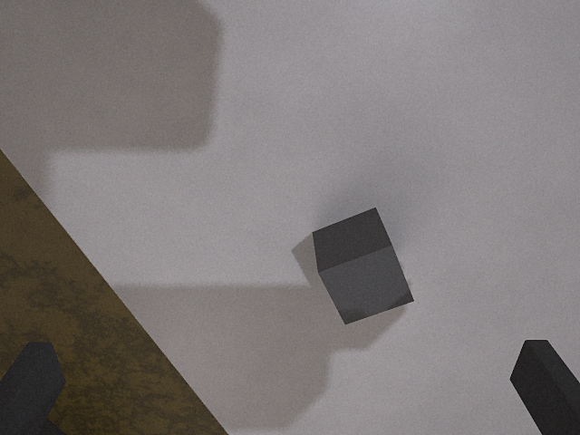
Would you say pixel <64, 159> or pixel <206, 320> is farther from the camera?
pixel <206, 320>
Guess how far the block at <360, 266> is from the lens. In millimeters, please. Leave out the unit.
127
Tell me the distance from the camera to pixel <221, 147>. In millimeters, please. Leave out the unit.
132
What's the camera-distance offset of pixel <82, 339> beyond pixel <416, 92> in millimeters? Leave out the unit.
893
Could you tell me how far apart the block at <360, 266> and pixel <82, 339> really are in millimeters? Leave out the unit.
1075
Pixel <416, 92> from pixel <266, 128>, distance in millimeters? Leave out the unit.
47
Between pixel <64, 159> and pixel <222, 293>, how far is it in millimeters? Leave out the unit.
72
